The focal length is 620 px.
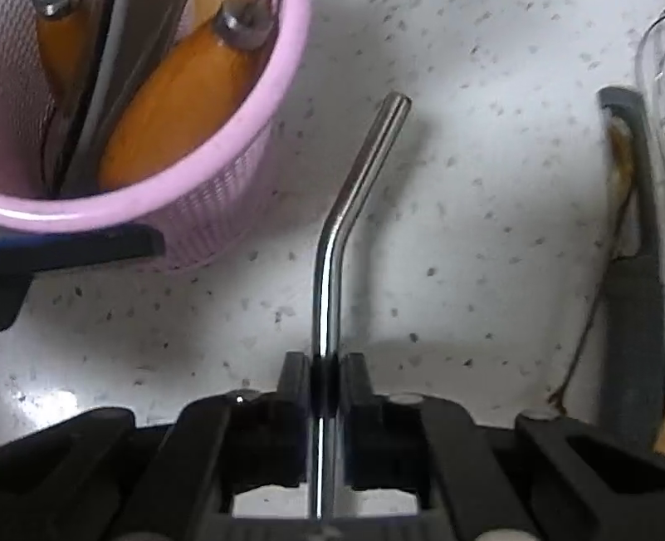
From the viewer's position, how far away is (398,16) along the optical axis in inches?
8.49

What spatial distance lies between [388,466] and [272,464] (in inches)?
0.76

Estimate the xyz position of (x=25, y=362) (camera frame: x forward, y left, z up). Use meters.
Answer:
(0.186, 0.101, -0.032)

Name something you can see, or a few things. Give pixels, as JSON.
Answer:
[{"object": "bent straw", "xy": [337, 235]}, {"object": "cup", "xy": [204, 218]}]

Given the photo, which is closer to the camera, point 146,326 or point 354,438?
point 354,438

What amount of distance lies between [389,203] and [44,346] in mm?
124

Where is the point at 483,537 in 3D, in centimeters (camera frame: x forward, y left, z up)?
(5.9, -1.5, -2.8)

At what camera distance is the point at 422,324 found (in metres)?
0.20

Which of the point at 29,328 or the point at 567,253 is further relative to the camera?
the point at 567,253

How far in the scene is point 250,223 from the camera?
0.20 metres

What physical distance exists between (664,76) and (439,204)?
12.1 centimetres

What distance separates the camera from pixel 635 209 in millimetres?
208

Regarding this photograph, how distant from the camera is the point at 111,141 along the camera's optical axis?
0.14 meters

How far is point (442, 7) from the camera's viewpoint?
8.59 inches

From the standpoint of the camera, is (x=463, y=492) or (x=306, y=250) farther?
(x=306, y=250)

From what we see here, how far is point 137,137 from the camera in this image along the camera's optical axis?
13.4 centimetres

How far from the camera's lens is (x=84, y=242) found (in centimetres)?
10.3

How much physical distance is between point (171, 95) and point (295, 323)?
0.09 meters
